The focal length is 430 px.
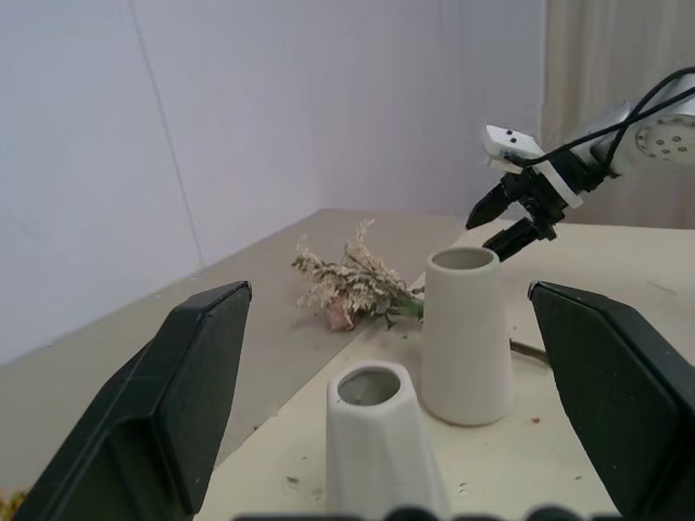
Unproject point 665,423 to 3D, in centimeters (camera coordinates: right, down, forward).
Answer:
(4.6, 2.3, 6.1)

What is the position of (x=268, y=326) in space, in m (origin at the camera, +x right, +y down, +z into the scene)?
(-0.100, 0.077, 0.540)

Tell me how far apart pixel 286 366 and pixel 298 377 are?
26 millimetres

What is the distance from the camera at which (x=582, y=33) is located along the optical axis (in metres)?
1.373

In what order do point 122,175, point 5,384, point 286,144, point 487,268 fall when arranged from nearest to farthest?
point 487,268
point 5,384
point 122,175
point 286,144

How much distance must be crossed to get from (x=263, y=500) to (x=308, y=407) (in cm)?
10.0

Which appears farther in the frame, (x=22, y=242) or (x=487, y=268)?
(x=22, y=242)

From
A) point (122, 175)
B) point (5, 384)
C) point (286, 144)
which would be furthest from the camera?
point (286, 144)

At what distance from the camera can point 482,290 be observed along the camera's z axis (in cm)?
31.5

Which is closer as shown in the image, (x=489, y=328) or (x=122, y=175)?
(x=489, y=328)

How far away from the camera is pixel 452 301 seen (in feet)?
1.038

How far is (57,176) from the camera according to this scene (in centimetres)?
54.9

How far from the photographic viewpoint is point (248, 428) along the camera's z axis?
14.83 inches

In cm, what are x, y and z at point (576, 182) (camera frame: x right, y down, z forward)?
(21.8, -7.9, 40.5)

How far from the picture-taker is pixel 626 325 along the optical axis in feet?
0.236

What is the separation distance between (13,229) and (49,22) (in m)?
0.263

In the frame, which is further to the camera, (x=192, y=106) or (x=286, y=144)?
(x=286, y=144)

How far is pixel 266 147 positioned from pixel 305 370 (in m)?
0.545

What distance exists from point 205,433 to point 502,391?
315mm

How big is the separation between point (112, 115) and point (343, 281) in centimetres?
41.8

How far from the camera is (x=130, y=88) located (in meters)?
0.617

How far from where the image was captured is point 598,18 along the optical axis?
1.340m

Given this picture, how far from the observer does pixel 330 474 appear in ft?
0.677
